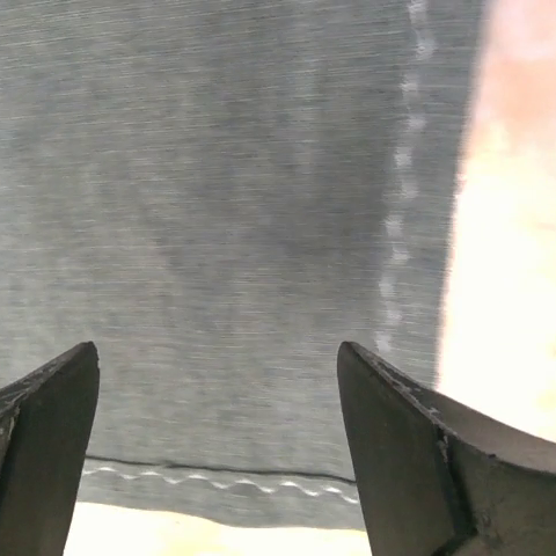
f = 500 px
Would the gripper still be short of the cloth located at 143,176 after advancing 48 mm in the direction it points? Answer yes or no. Yes.
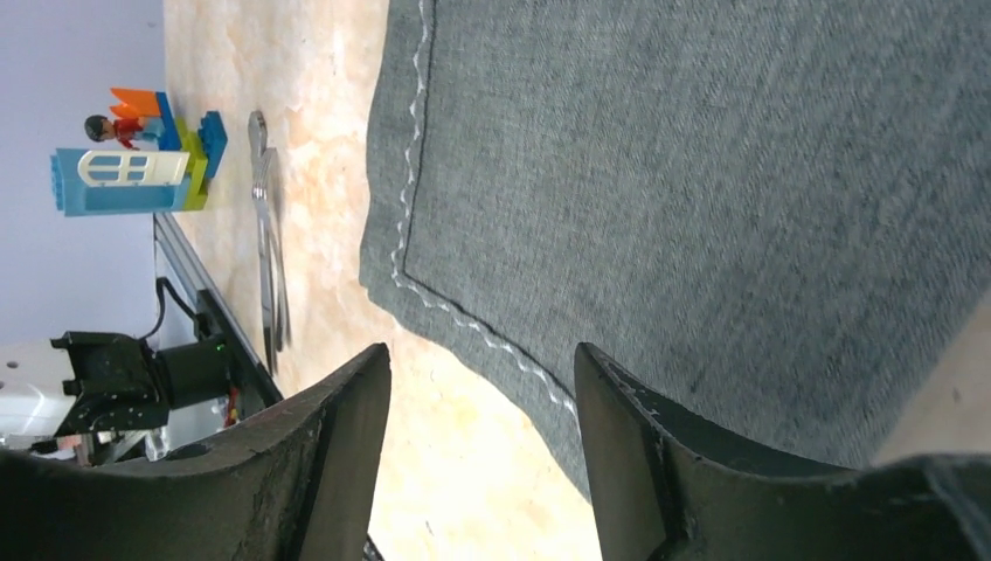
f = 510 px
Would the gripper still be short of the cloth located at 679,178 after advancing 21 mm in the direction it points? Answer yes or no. Yes.
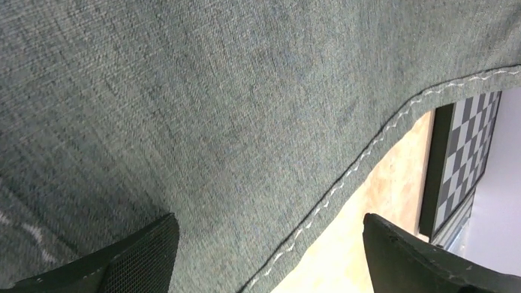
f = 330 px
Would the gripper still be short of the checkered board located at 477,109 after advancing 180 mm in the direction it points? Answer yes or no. Yes.
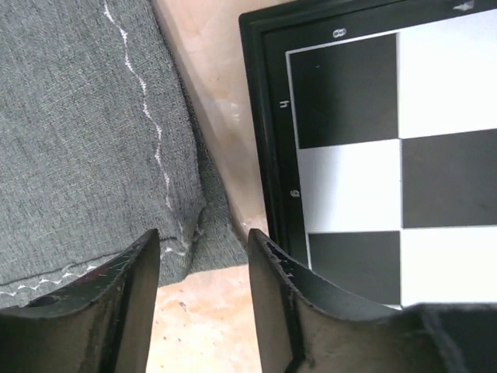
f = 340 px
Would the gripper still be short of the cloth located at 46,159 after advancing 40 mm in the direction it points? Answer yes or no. Yes.
